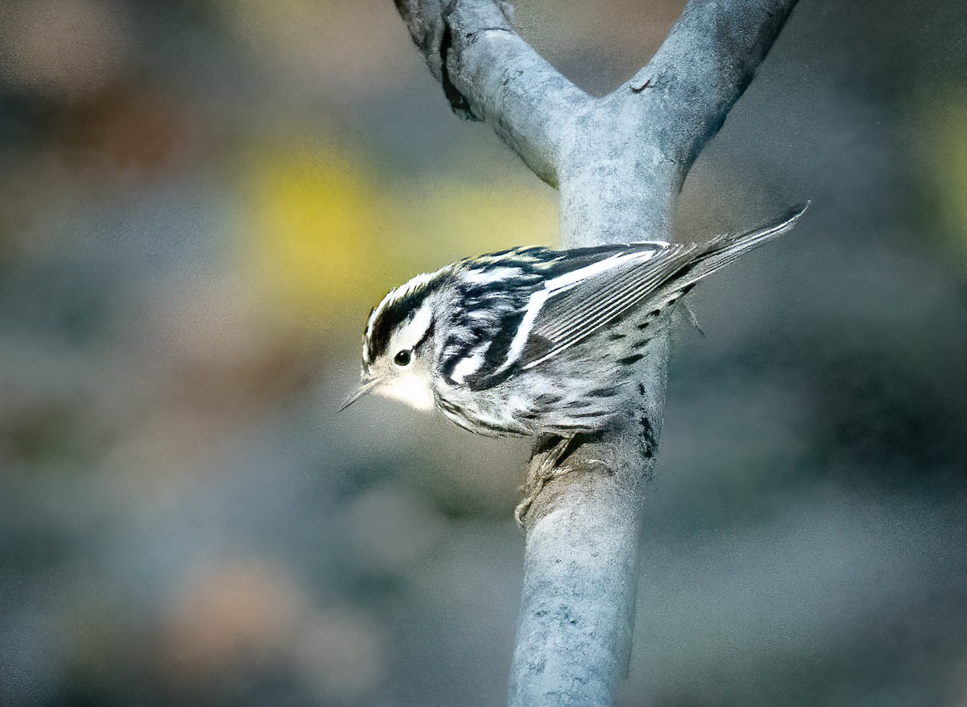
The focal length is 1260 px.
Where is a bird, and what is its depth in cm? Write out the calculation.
Pixel: (537, 334)
Opposite edges: (339, 407), (807, 206)
Span in the image = sqrt((807 - 339)**2 + (407 - 206)**2) = 509 px
Actual span ~ 11.8 cm
Depth = focal length * actual span / span in the image = 1260 * 11.8 / 509 = 29.2 cm
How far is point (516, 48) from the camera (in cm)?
35.0
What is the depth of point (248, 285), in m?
0.328
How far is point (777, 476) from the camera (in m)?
0.283
